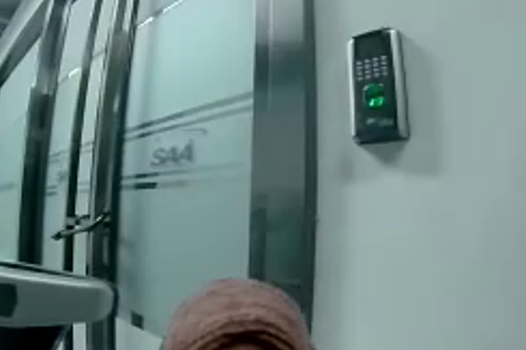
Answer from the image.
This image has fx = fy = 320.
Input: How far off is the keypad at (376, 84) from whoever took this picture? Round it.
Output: About 48 cm from the camera.
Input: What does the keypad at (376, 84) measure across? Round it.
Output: Close to 8 cm.
